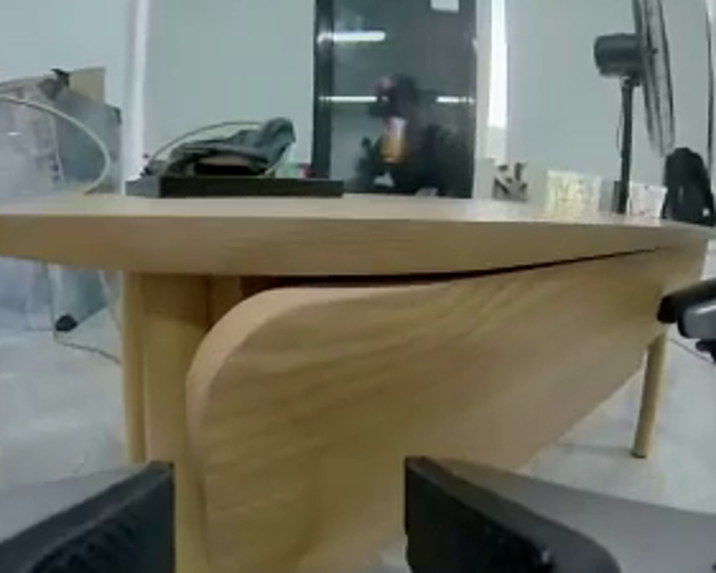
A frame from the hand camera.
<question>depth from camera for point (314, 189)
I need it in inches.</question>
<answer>12.3</answer>
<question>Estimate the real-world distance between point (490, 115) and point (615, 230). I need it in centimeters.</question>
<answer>192.2</answer>
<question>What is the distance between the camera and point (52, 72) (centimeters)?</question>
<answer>119.5</answer>
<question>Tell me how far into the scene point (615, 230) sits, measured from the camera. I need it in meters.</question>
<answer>0.189</answer>
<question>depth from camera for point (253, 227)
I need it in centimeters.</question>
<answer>9.6</answer>
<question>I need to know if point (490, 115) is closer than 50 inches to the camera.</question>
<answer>No</answer>
